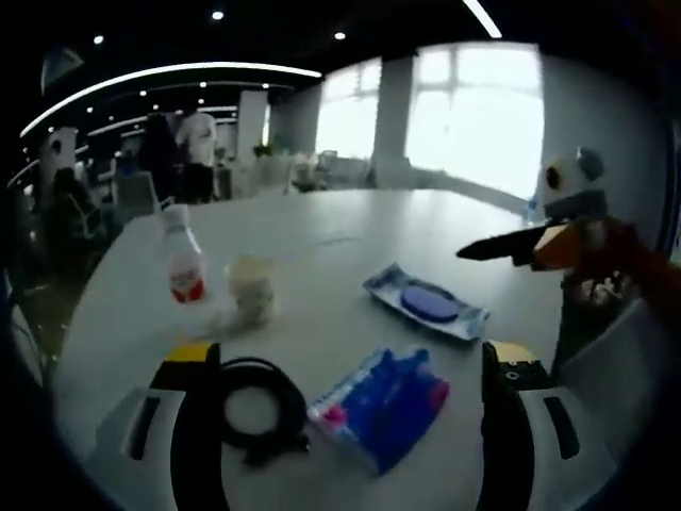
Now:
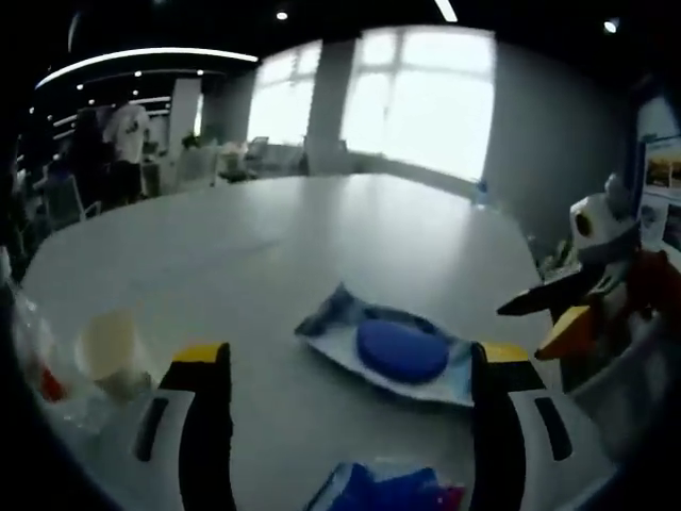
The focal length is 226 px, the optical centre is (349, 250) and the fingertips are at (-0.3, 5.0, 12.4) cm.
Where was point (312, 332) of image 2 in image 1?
[374, 286]
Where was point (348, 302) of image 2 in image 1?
[398, 274]
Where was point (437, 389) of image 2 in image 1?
[448, 327]
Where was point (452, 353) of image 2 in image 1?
[462, 313]
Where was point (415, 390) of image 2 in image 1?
[433, 324]
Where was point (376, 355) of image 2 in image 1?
[411, 303]
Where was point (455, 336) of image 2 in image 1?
[466, 304]
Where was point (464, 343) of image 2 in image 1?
[471, 308]
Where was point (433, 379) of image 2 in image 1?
[446, 322]
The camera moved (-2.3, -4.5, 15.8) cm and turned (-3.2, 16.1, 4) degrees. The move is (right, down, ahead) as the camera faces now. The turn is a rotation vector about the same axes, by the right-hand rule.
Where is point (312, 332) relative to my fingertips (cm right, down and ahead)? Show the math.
In image 1: (374, 286)
Lens distortion: too large to triangulate
Depth ≈ 22.7 cm
Right of the camera ≈ -3.9 cm
Down from the camera ≈ 8.7 cm
From the fingertips = (right, down, depth) - fingertips = (-3.9, 8.7, 22.7) - (-0.3, 5.0, 12.4) = (-3.6, 3.7, 10.3) cm
Is that point where the fingertips would close? no
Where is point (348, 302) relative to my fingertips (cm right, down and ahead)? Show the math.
In image 1: (398, 274)
Lens distortion: small
With the camera's turn undone = (398, 274) rotated by (3.2, -16.1, -4) degrees = (335, 260)
Shift in y = 260 - 302 = -42 px
Pixels from centre = 260 - 250 = 10 px
Depth = (focal length * move down - pixels from centre * move ahead) / shift = (226 * (-4.5) - 10 * 15.8) / (-42) = (-1017 - 158) / (-42) = -1175 / (-42) = 28.0 cm
Right of the camera = (x - centre x) * depth / focal length = (348 - 349) * 28.0 / 226 = -0.1 cm
Down from the camera = (y - centre y) * depth / focal length = (302 - 250) * 28.0 / 226 = 6.4 cm
From the fingertips = (right, down, depth) - fingertips = (-0.1, 6.4, 28.0) - (-0.3, 5.0, 12.4) = (0.2, 1.4, 15.6) cm
Is that point where the fingertips would close? no
